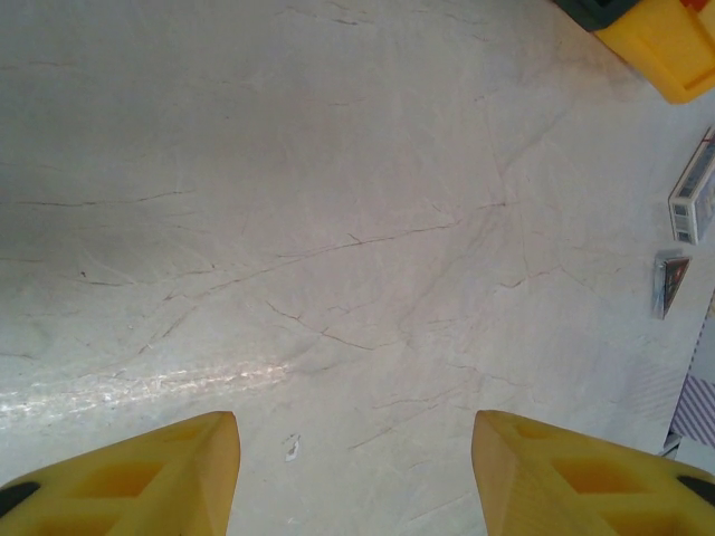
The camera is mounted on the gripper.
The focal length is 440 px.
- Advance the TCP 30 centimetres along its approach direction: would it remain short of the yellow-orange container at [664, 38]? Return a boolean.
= false
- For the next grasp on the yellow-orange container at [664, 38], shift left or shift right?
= right
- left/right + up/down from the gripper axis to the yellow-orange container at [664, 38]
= 15.2 centimetres right, 8.1 centimetres up
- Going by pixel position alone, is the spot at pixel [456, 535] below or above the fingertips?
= below
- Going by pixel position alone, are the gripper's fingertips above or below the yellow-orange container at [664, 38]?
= below
